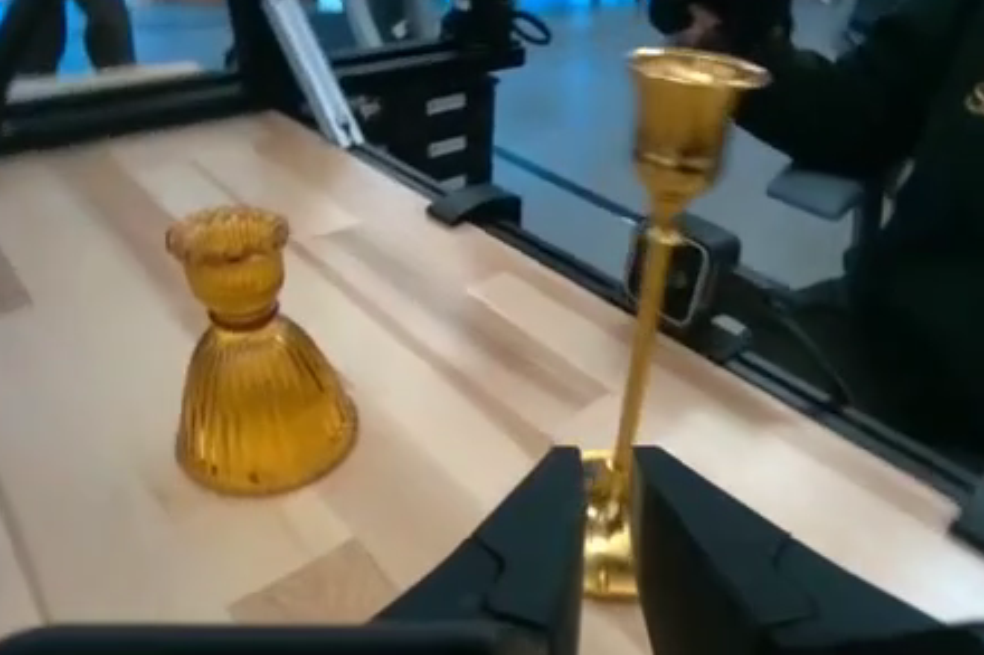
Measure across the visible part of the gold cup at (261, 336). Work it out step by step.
Actual size ≈ 11.0 cm
Edges: (255, 209), (269, 493)
Size in the image = √((269 - 255)² + (493 - 209)²) = 284 px
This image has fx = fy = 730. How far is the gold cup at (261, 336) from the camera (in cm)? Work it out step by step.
Depth = focal length · actual size / size in the image = 730 · 11.0 / 284 = 28.3 cm
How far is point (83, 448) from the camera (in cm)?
30.4
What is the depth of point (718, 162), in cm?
18.3
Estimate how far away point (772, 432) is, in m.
0.33
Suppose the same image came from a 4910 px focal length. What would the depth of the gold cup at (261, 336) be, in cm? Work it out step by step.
Depth = focal length · actual size / size in the image = 4910 · 11.0 / 284 = 190.2 cm
